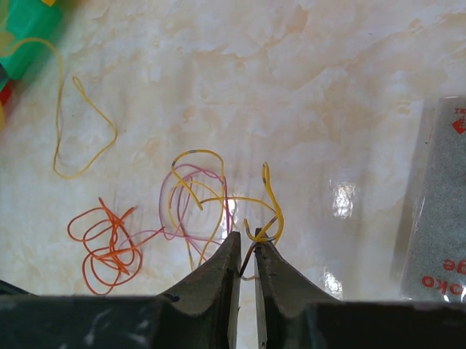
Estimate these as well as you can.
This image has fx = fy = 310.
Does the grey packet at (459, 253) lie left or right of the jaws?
Confirmed: right.

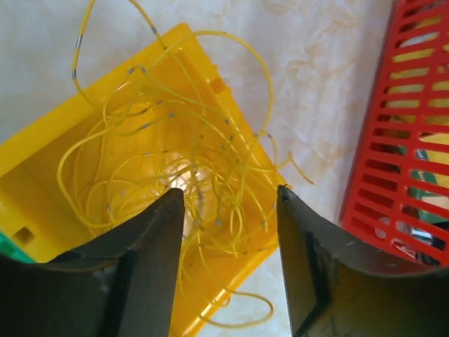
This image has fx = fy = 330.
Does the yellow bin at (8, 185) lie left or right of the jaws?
Confirmed: left.

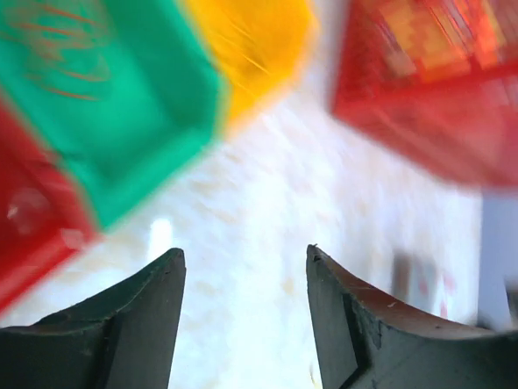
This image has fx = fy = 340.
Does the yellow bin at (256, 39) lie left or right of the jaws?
Confirmed: right.

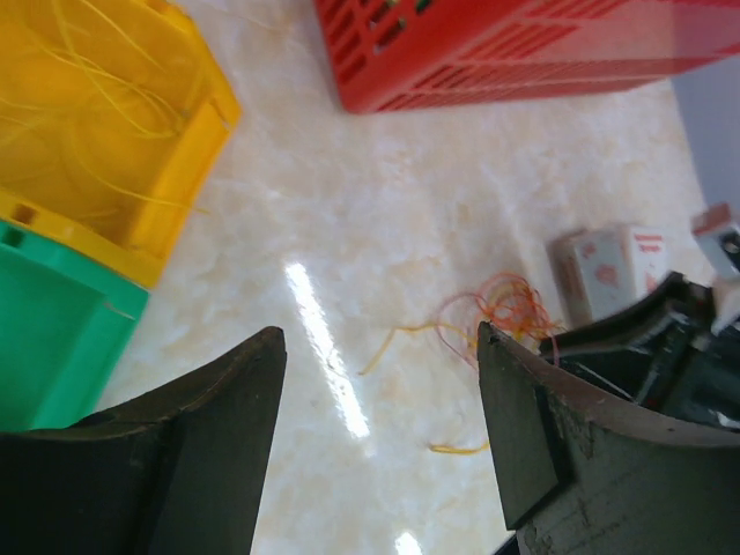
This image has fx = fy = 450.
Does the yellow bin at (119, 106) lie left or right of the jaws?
Confirmed: left.

